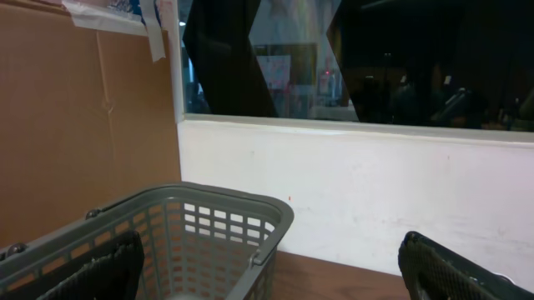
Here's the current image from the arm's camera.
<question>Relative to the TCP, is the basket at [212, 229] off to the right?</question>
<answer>No</answer>
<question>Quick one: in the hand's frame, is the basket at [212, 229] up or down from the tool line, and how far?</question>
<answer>It's 28.8 cm down in the gripper's frame.</answer>
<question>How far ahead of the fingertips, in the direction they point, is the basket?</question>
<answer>Looks like 32.3 cm.</answer>
